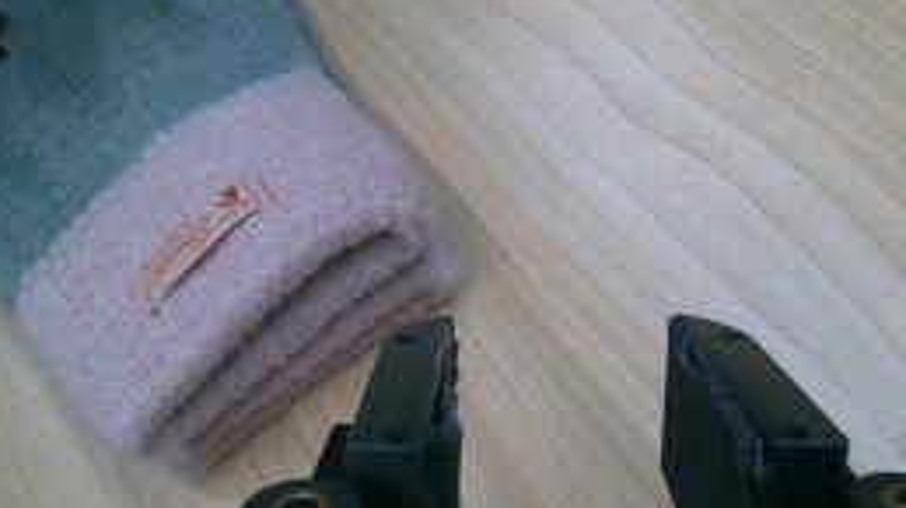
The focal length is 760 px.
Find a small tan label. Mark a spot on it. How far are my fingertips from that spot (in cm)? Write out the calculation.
Where the fingertips would meet: at (559, 369), depth ≈ 11.2 cm
Small tan label: at (239, 201), depth ≈ 15.5 cm
Ahead = object depth - fingertip depth = 15.5 - 11.2 = 4.3 cm
Right of the fingertips ≈ -6.2 cm
Down from the fingertips ≈ -3.2 cm
Straight-line distance = √(ahead² + right² + down²) = √(4.3² + (-6.2)² + (-3.2)²) = 8.2 cm
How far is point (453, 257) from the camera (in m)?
0.172
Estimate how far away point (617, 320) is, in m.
0.168
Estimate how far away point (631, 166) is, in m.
0.181
